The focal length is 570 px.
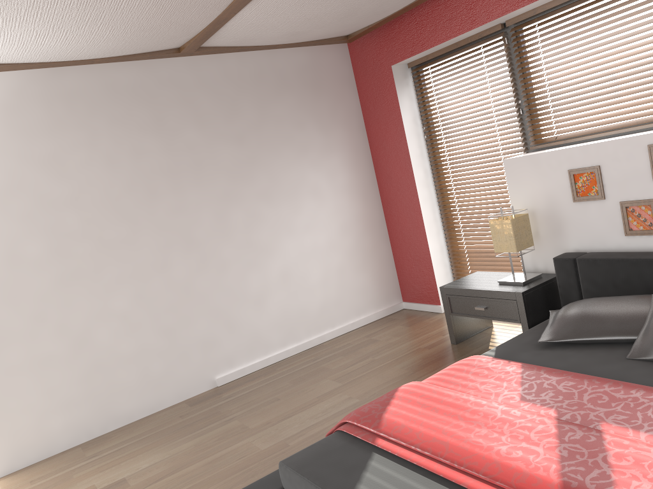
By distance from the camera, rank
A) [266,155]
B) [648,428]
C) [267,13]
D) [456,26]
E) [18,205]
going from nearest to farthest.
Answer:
[648,428] → [267,13] → [18,205] → [456,26] → [266,155]

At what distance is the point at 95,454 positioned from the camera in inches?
138

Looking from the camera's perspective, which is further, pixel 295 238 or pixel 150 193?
pixel 295 238

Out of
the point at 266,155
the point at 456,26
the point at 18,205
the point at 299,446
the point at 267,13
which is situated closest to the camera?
the point at 299,446

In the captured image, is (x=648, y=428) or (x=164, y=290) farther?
(x=164, y=290)

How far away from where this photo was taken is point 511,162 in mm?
3747

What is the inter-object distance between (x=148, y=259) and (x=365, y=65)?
2.44 meters

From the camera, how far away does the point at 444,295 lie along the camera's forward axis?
3950mm

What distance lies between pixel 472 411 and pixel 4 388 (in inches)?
114

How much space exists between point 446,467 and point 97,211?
2911 millimetres

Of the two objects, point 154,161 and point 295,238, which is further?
point 295,238

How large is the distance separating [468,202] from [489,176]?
38 cm

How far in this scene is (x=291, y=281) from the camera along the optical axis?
182 inches

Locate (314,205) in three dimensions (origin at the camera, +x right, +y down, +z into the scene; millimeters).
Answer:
(-99, -330, 4754)

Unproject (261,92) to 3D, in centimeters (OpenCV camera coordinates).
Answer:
(-52, -122, 451)

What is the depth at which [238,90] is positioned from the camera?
14.4 ft

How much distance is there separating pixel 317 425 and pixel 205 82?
2.63m

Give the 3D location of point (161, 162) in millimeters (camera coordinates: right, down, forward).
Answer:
(-1189, -589, 4062)

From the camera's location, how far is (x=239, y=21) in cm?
334

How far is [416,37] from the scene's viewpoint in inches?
169

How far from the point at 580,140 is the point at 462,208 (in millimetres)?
1197

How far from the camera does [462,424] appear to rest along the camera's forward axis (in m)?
2.10

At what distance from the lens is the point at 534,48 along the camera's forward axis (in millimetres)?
3772
